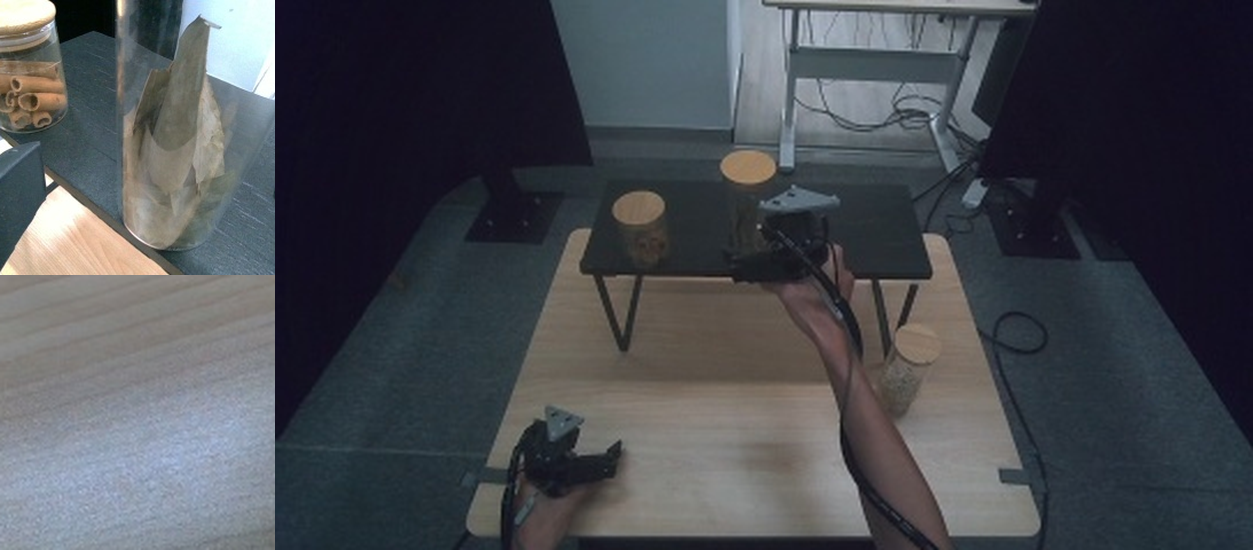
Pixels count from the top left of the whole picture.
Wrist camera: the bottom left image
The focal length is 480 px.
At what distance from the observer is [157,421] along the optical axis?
112 millimetres

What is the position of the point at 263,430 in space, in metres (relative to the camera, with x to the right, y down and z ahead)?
(0.028, 0.004, 0.114)

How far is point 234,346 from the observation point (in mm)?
124

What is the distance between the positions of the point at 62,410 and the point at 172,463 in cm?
2.8

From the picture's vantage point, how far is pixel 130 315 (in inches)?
4.91

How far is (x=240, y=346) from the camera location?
4.88 inches

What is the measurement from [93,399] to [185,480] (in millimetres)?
28

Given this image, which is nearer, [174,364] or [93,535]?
[93,535]

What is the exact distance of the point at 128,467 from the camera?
0.106 m

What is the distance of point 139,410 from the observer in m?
0.113

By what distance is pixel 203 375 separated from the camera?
0.390 feet

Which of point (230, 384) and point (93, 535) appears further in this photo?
point (230, 384)

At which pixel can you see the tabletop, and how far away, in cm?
(76,315), 12.3 cm

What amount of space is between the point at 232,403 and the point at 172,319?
2.7 cm

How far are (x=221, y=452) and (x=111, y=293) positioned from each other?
5.1cm

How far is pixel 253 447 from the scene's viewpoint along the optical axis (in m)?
0.111

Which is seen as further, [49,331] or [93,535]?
[49,331]

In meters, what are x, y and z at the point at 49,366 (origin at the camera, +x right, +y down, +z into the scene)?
(-0.022, -0.011, 0.115)
